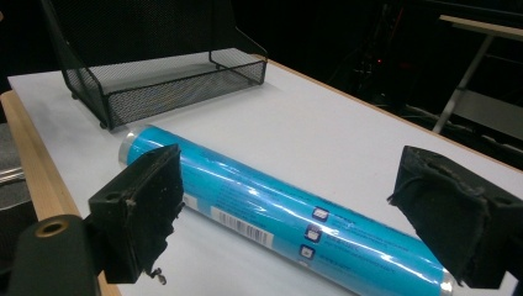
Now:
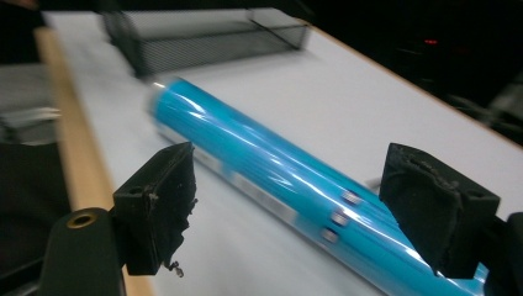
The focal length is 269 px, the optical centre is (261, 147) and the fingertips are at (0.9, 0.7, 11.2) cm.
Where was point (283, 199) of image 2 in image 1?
[259, 225]
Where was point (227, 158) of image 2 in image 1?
[203, 194]
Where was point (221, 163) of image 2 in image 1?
[198, 200]
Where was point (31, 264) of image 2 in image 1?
out of view
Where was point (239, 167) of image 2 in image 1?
[216, 201]
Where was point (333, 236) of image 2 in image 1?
[309, 251]
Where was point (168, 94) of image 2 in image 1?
[138, 141]
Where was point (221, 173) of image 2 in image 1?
[199, 209]
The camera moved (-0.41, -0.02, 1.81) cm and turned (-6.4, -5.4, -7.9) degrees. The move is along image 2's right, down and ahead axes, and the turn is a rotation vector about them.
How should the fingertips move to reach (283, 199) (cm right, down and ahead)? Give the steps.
Match in image 1: (259, 225)
Lens distortion: small
Corrected for the turn = (259, 225) rotated by (6.4, 5.4, 7.9) degrees = (276, 194)
Parallax in x = 276 − 283 = -7 px, too small to triangulate
Estimated depth ≈ 20.8 cm
Right of the camera = (x − centre x) × depth ÷ focal length = (283 − 261) × 20.8 ÷ 269 = 1.7 cm
Down from the camera = (y − centre y) × depth ÷ focal length = (199 − 147) × 20.8 ÷ 269 = 4.0 cm
Offset = (right, down, depth) − fingertips = (1.7, 4.0, 20.8) − (0.9, 0.7, 11.2) = (0.8, 3.3, 9.6) cm
Between the fingers? no
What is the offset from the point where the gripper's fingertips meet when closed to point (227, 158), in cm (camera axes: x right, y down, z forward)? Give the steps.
Match in image 1: (203, 194)
Lens distortion: small
Corrected for the turn = (203, 194) rotated by (6.4, 5.4, 7.9) degrees = (226, 157)
Parallax in x = 226 − 227 = -1 px, too small to triangulate
Estimated depth ≈ 22.6 cm
Right of the camera = (x − centre x) × depth ÷ focal length = (227 − 261) × 22.6 ÷ 269 = -2.9 cm
Down from the camera = (y − centre y) × depth ÷ focal length = (158 − 147) × 22.6 ÷ 269 = 0.9 cm
Offset = (right, down, depth) − fingertips = (-2.9, 0.9, 22.6) − (0.9, 0.7, 11.2) = (-3.8, 0.2, 11.4) cm
Between the fingers? no
